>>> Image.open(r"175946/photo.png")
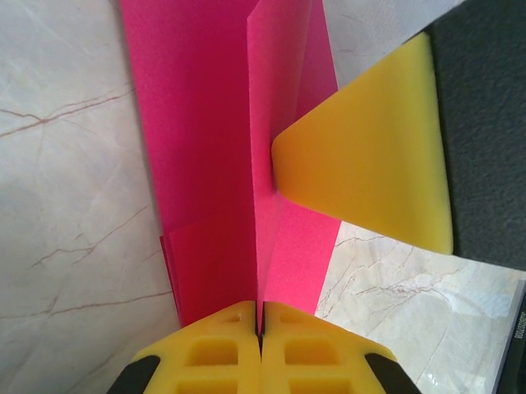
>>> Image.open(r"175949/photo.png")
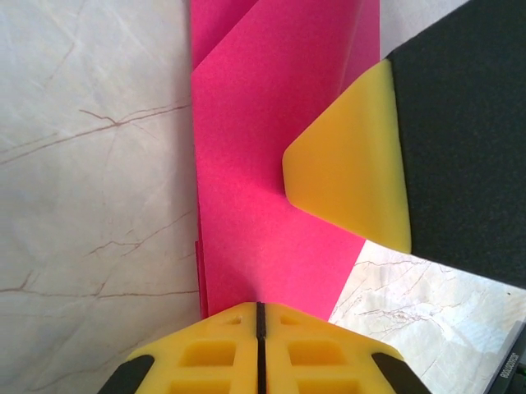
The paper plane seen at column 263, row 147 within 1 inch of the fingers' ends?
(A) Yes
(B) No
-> B
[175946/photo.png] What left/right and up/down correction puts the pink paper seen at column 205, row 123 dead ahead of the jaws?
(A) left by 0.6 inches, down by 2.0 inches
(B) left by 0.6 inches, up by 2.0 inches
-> B
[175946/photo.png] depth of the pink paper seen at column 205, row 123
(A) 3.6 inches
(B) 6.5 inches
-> A
